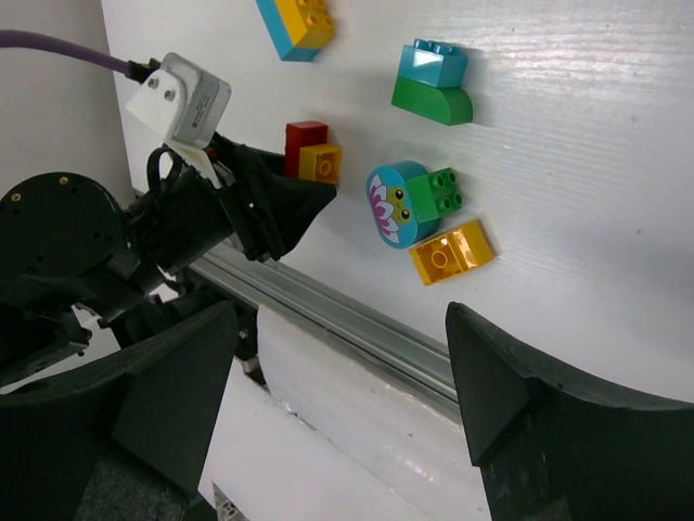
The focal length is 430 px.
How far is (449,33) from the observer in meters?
0.28

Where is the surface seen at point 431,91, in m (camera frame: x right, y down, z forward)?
(0.047, -0.105, 0.268)

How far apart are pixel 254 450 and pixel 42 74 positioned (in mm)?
650

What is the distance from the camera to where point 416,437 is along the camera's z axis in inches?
16.06

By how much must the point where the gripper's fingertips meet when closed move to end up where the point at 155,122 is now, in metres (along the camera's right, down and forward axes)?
(-0.108, -0.096, 0.090)

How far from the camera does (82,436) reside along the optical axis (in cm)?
6.8

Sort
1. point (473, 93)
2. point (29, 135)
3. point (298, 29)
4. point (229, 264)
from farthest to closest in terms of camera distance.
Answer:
point (29, 135) > point (229, 264) > point (298, 29) > point (473, 93)

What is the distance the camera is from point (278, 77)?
39.9cm

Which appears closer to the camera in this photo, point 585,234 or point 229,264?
point 585,234

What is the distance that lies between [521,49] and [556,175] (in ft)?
0.26

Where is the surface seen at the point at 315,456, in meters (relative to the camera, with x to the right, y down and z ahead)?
(-0.055, 0.265, 0.564)

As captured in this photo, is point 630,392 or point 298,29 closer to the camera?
point 630,392

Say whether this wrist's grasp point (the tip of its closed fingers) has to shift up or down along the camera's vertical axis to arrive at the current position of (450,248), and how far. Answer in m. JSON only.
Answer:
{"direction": "up", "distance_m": 0.026}

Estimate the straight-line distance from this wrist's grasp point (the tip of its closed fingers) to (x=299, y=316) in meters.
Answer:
0.36

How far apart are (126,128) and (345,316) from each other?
0.48m

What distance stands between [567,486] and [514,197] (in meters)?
0.24

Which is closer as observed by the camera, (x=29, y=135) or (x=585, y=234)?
(x=585, y=234)

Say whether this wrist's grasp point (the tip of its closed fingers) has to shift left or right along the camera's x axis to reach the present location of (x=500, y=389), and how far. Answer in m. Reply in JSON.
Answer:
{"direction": "right", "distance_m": 0.037}

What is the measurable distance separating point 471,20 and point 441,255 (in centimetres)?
15.8

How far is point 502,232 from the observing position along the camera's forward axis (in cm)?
29.7

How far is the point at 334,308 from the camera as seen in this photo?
0.46 metres

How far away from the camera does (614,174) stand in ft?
0.79

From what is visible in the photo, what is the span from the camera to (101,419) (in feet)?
0.24

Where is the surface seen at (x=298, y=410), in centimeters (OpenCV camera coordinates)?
(-7.5, 19.9, 55.1)

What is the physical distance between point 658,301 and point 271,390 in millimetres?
476

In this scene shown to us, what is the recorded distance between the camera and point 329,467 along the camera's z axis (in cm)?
54.8

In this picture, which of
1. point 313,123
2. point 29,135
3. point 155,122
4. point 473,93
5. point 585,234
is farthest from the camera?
point 29,135
